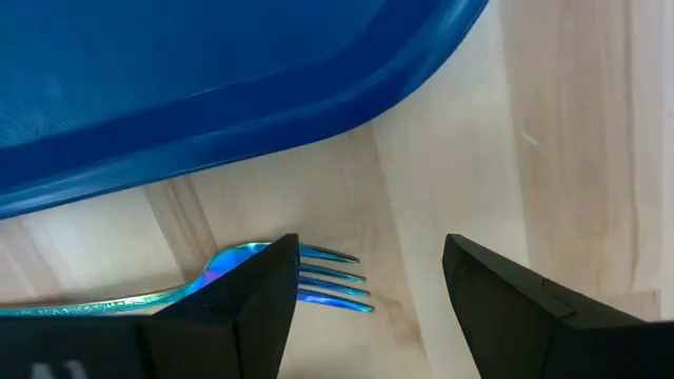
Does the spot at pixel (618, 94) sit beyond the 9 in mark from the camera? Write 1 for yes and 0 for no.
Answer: 0
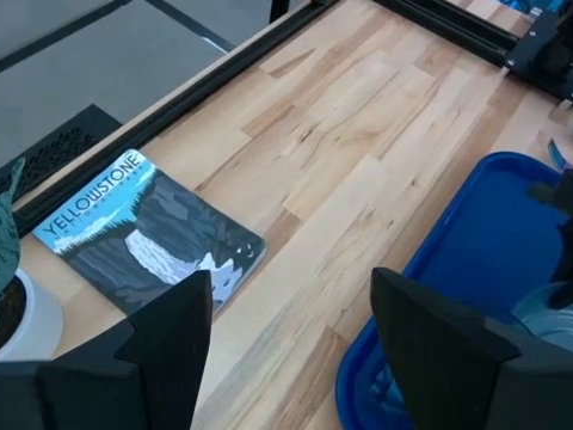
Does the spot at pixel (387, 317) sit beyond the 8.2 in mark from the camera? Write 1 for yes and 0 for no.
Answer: 0
